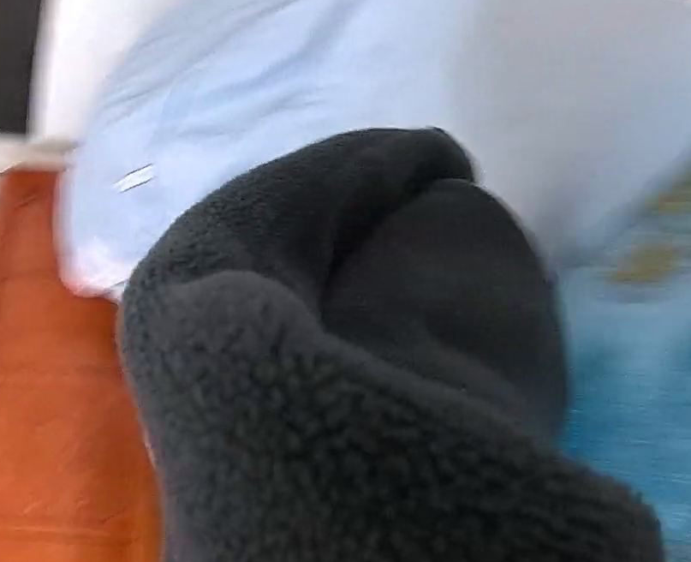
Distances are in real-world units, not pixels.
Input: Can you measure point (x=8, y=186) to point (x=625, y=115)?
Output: 57.4 inches
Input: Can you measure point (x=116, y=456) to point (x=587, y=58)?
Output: 41.2 inches
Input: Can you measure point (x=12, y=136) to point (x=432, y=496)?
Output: 71.6 inches
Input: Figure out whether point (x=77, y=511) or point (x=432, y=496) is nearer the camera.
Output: point (x=432, y=496)
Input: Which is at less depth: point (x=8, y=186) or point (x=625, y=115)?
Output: point (x=625, y=115)
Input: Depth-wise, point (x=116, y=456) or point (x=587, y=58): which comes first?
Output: point (x=587, y=58)
